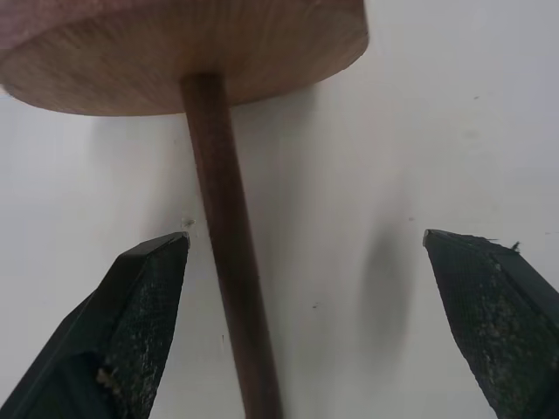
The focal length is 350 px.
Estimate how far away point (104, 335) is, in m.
0.058
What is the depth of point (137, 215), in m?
0.121
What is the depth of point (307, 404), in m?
0.116
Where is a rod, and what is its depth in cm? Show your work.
Location: (222, 262)
Edge pixels: (212, 250), (252, 243)
Size in pixels = sqrt((252 - 212)^2 + (250 - 243)^2) = 41 px
Actual size: about 1.1 cm
Depth = focal length * actual size / size in pixels = 350 * 1.1 / 41 = 9.4 cm
